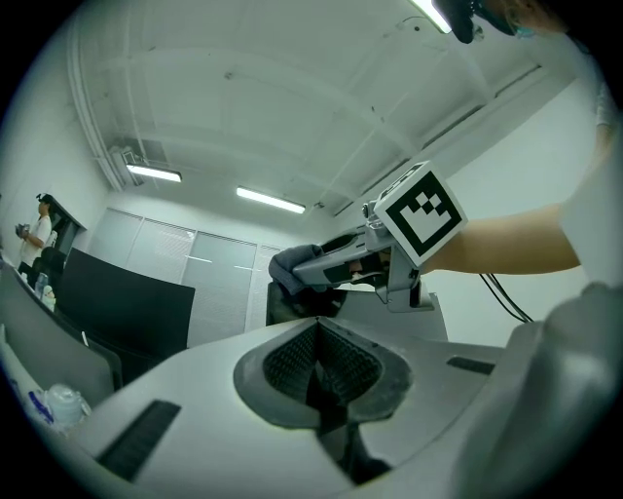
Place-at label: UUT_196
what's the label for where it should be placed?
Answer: UUT_196
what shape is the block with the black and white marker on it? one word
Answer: Cube
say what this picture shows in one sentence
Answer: A fisheye view from a gripper in an office-like room, with an arm reaching in from the right next to another gripper device that has a marker block on it and a dark cloth at its tip.
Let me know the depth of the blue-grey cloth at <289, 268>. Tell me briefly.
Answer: 0.19 metres, roughly.
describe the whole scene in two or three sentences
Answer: It's a wide fisheye view of a white room with strip lights on the ceiling and frosted panels along the back. A bare arm comes in from the right by a grey gripper device with a black and white marker block, and a dark blue-grey cloth is at the device's tip. A person in a white top stands at the far left, behind dark partitions or screens.
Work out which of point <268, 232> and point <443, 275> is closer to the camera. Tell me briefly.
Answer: point <443, 275>
